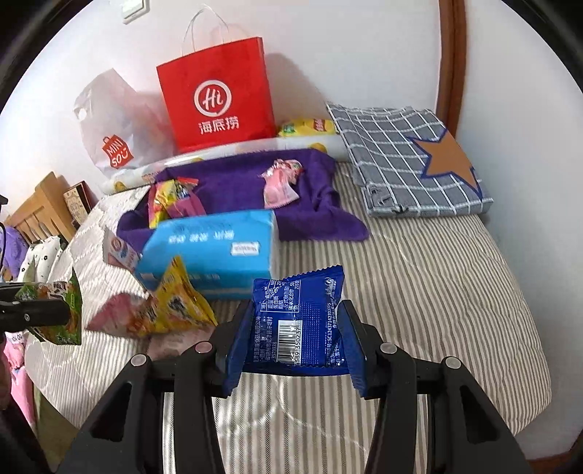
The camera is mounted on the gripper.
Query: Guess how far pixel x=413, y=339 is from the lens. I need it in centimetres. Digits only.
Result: 18.9
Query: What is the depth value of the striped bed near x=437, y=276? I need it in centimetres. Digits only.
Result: 23.7
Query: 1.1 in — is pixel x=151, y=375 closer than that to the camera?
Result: no
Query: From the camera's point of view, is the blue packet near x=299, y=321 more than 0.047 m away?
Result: yes
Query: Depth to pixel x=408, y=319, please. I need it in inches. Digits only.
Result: 8.0
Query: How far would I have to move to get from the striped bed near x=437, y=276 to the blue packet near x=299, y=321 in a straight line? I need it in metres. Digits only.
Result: 0.217
